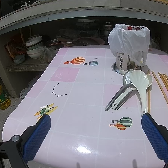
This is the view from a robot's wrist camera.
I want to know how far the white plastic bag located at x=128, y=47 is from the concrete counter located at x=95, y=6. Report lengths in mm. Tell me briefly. Close to 270 mm.
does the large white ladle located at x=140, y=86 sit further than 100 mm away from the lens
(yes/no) Yes
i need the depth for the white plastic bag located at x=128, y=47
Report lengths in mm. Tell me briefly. About 319 mm.
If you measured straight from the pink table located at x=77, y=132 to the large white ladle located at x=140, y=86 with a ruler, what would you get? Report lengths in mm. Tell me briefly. It comes to 218 mm.
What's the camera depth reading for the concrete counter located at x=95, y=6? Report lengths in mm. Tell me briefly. The concrete counter located at x=95, y=6 sits about 423 mm away.
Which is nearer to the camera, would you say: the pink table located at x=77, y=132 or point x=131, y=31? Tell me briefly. The pink table located at x=77, y=132 is nearer.
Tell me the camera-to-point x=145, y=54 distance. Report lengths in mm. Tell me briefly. Its depth is about 345 mm.
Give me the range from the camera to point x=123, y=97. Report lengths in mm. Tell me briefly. Looks like 303 mm.
